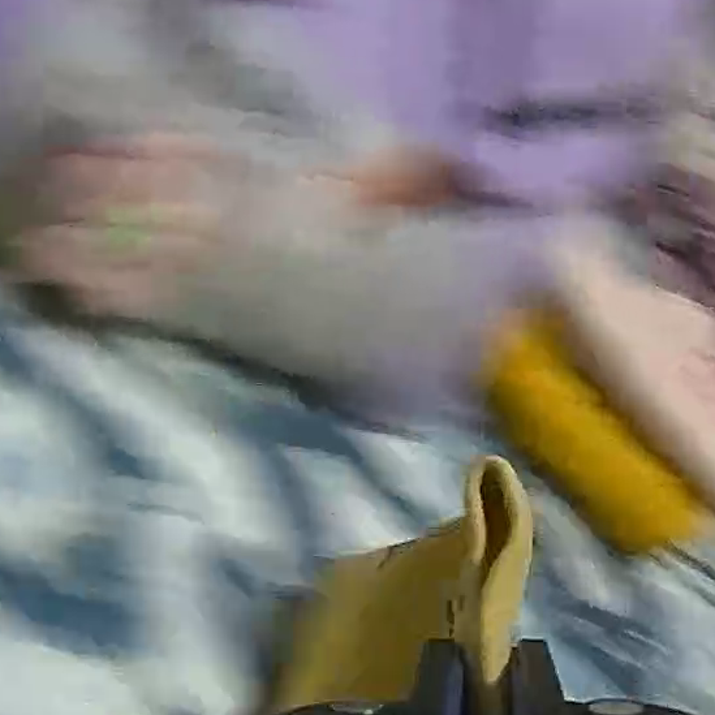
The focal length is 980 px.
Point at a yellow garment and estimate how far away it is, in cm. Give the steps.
Position in the image: (548, 408)
Endpoints: (547, 476), (619, 418)
Apparent size = √((619 - 547)² + (476 - 418)²) = 92 px
True size ≈ 3.9 cm
Depth = focal length × true size / apparent size = 980 × 3.9 / 92 = 41.5 cm
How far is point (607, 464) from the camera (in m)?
0.412
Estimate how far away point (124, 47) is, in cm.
16.2
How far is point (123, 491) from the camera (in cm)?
19.2
